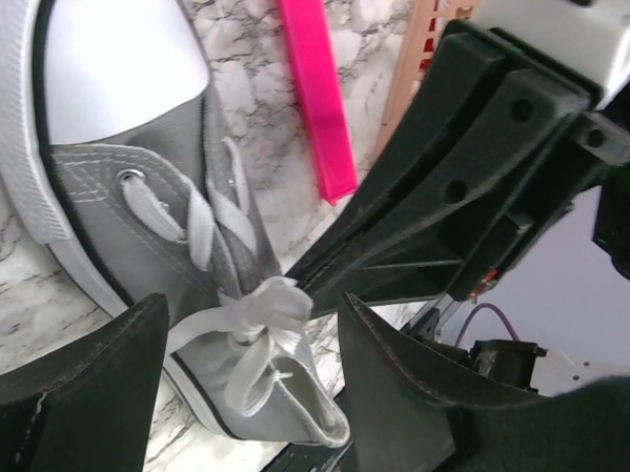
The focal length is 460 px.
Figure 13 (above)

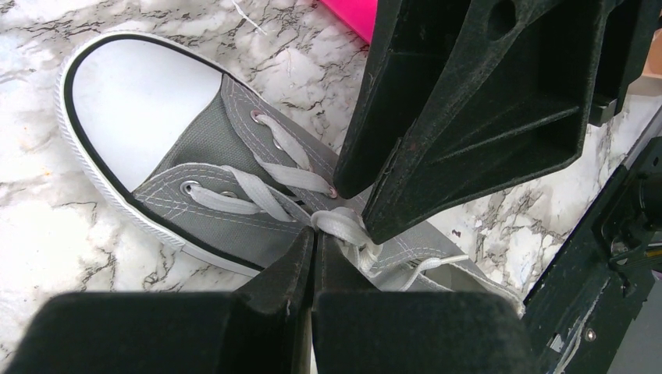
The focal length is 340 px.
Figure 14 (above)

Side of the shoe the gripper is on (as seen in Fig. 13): right
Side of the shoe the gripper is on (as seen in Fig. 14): right
